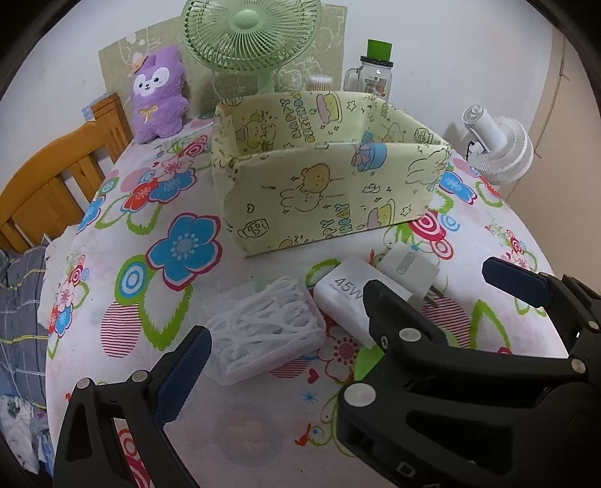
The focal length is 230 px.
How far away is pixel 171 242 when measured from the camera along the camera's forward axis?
0.692 ft

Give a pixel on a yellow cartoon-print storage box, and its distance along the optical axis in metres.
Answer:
(319, 195), 0.158 metres

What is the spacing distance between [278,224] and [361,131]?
0.20m

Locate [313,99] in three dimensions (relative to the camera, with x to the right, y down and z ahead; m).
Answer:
(0.012, -0.192, 0.222)

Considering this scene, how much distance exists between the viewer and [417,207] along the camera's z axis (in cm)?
20.8

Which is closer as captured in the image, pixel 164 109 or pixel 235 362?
pixel 235 362

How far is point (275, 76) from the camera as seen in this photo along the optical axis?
16.49 inches

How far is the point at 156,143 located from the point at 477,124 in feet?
2.79

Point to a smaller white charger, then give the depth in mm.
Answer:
(408, 268), 168 mm

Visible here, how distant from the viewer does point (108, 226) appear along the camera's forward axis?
0.739ft

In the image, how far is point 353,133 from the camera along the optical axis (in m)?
0.27

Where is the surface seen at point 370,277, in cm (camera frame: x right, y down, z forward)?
(4.8, 1.1, 15.9)

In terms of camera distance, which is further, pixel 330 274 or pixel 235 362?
pixel 330 274

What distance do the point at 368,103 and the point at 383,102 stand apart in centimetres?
2.8

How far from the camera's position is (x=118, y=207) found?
24.8 centimetres

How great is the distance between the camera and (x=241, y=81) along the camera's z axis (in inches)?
16.01

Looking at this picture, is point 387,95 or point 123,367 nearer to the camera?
point 123,367

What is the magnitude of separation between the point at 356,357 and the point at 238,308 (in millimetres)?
91

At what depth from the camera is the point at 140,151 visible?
34.6cm
